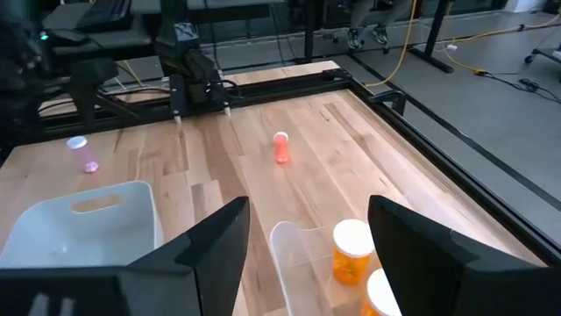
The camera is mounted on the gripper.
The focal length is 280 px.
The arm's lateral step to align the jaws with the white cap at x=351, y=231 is 2 inches right.
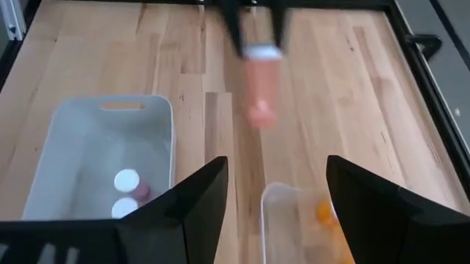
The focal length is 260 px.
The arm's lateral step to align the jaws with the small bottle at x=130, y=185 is 6 inches left.
